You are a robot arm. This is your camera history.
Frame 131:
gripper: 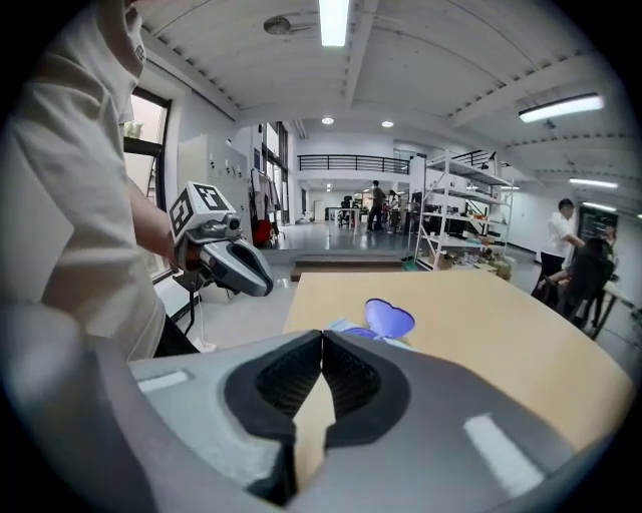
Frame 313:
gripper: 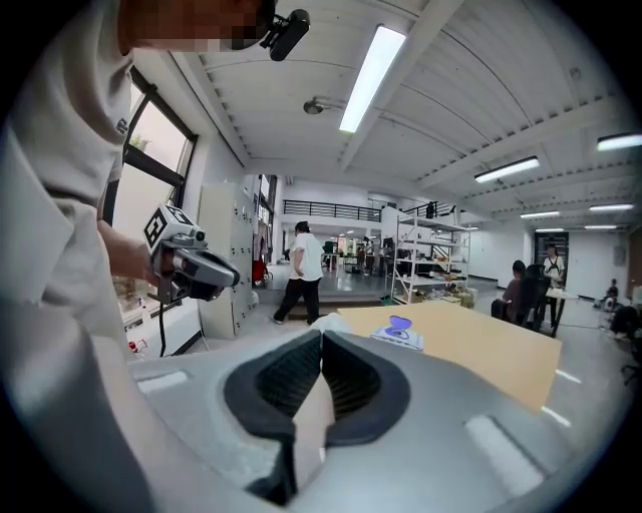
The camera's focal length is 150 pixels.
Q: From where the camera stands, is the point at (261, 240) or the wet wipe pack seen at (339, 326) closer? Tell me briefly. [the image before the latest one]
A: The nearer one is the wet wipe pack seen at (339, 326).
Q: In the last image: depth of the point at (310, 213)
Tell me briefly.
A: It's about 5267 millimetres away.
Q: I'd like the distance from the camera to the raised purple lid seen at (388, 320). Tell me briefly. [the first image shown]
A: The camera is 284 millimetres from the raised purple lid seen at (388, 320).
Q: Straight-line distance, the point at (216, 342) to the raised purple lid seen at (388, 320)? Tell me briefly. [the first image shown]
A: Looks like 1496 millimetres.
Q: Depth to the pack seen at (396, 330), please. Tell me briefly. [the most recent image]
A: That's 607 millimetres.
